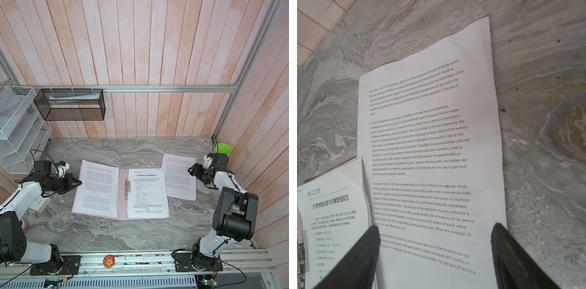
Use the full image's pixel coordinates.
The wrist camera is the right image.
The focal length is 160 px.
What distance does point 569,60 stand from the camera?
0.450ft

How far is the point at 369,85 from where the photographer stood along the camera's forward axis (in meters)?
0.243

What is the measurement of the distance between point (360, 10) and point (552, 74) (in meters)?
0.313

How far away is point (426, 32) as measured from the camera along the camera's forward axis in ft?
0.673

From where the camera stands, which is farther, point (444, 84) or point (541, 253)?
point (444, 84)

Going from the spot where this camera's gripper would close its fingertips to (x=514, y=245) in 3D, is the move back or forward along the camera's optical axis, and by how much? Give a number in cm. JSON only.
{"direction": "back", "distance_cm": 1.8}

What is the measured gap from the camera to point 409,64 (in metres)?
0.213

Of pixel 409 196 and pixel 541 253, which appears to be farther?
pixel 409 196

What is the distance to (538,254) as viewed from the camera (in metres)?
0.140

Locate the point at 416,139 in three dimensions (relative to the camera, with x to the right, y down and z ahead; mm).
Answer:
(-32, -6, 202)

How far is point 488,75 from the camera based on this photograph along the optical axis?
0.166m

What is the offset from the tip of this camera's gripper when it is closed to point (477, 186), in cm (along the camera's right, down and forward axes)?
(4.2, -0.9, 7.1)

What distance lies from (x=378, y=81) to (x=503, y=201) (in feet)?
0.725

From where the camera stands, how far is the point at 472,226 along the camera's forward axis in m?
0.165

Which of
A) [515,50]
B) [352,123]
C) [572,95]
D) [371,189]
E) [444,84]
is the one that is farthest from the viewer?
[352,123]

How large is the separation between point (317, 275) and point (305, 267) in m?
0.042

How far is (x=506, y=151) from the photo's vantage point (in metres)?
0.155

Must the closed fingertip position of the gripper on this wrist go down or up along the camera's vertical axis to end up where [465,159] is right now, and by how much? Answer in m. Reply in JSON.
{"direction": "up", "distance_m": 0.034}

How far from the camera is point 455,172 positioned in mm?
176

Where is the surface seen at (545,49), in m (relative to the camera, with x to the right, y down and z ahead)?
(0.090, -0.078, 0.145)

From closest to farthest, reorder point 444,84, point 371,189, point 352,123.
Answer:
point 444,84, point 371,189, point 352,123

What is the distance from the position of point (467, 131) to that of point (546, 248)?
0.378ft

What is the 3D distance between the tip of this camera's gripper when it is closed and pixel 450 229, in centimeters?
9.0

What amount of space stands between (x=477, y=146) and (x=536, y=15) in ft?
0.406

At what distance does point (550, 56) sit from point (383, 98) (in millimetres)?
198

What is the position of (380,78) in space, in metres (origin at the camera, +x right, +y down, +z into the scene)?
(-0.091, -0.092, 0.234)

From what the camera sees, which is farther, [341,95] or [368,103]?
[341,95]
